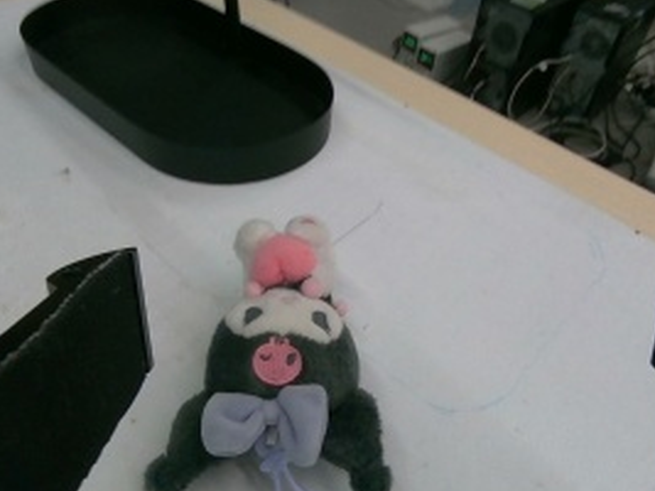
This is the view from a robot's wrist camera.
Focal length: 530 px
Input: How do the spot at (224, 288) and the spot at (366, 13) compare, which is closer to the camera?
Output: spot at (224, 288)
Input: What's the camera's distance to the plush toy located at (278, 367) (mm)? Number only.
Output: 208
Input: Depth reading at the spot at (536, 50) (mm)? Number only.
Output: 1473
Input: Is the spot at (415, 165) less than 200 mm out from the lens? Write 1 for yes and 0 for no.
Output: 0
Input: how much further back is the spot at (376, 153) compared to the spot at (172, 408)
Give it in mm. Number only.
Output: 148
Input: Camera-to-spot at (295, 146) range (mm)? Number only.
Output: 359
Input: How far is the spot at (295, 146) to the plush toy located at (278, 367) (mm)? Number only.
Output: 189
